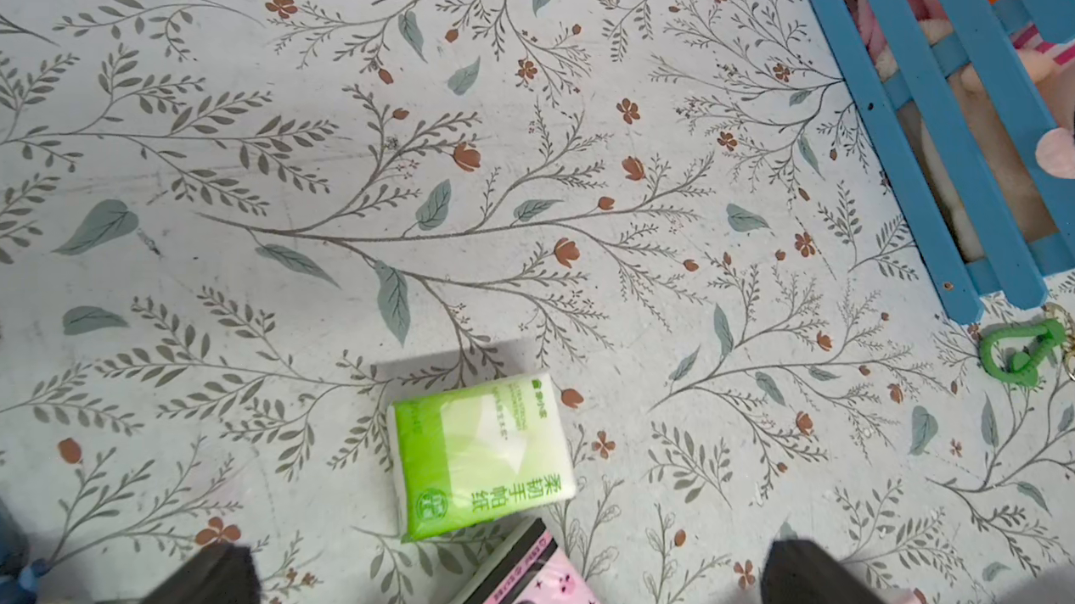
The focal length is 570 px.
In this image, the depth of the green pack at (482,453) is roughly 24.6 cm.
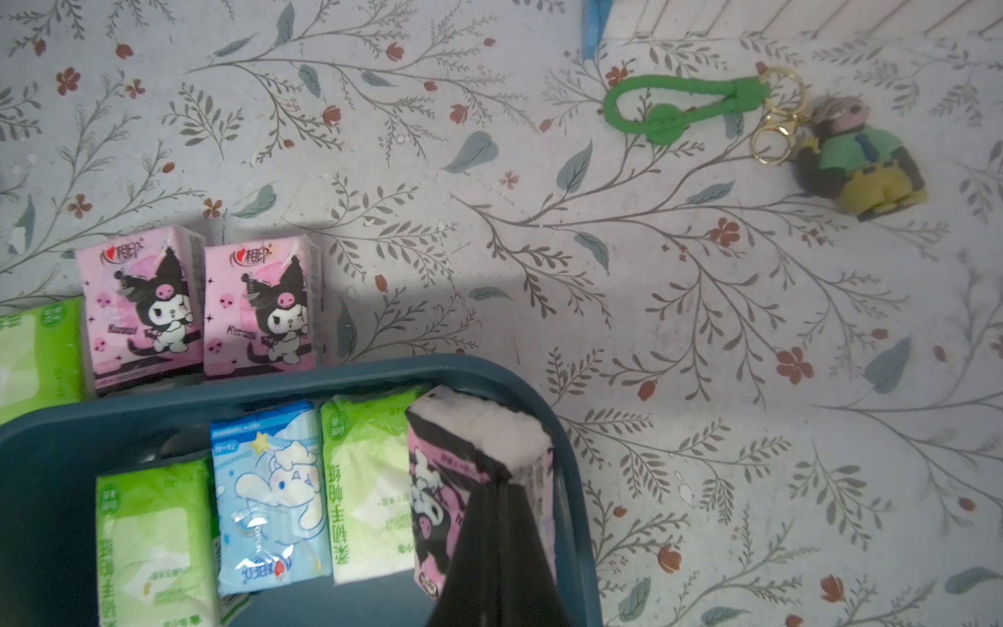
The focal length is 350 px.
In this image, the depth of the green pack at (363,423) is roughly 15.3 cm.
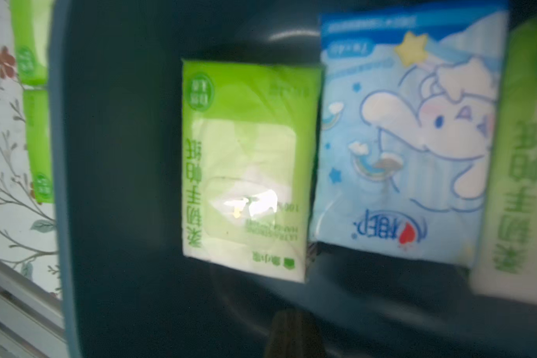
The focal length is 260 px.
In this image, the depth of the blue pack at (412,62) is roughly 7.5 cm.
